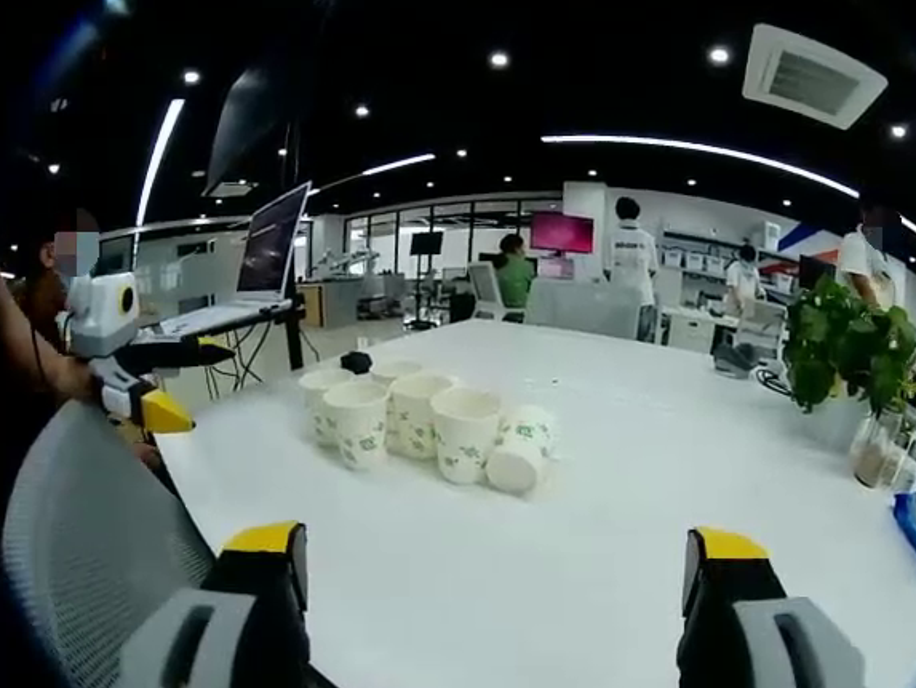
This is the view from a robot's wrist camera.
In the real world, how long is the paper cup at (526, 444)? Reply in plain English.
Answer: around 9.5 centimetres
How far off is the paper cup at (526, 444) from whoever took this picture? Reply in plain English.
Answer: That's 32.6 centimetres.
